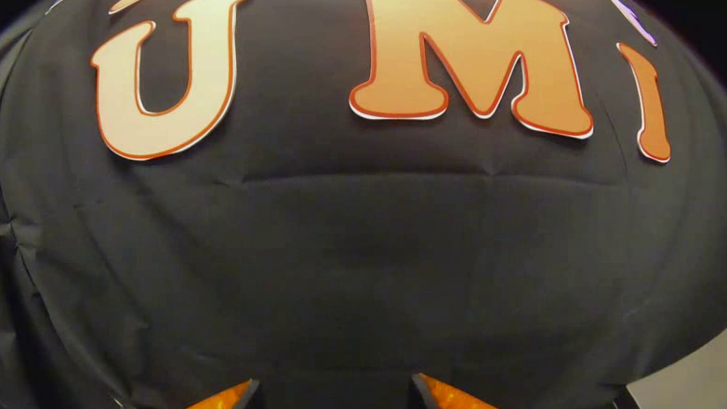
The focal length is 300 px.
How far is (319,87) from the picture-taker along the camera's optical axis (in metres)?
0.34

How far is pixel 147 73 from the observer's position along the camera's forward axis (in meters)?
0.33

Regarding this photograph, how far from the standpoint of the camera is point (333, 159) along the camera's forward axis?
36.0 cm

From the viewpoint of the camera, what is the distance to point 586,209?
1.210ft

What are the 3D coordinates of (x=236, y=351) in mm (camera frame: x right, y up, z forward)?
(-220, -283, 433)

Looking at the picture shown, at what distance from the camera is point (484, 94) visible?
33.5 centimetres

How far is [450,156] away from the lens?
1.170 ft

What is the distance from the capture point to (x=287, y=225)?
0.38 m

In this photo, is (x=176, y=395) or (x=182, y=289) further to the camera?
(x=176, y=395)

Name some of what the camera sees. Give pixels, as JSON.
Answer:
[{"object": "pale panel", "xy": [702, 386]}]

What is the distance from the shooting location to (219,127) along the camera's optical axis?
1.154ft

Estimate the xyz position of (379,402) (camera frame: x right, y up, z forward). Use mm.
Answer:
(40, -421, 457)

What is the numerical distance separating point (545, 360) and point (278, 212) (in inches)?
22.01

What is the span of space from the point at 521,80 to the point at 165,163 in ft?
1.60

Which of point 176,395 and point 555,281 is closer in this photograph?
point 555,281

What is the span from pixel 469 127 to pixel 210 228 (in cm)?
36.6

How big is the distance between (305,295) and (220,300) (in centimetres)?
14.0

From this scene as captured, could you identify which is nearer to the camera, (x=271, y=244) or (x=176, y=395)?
(x=271, y=244)
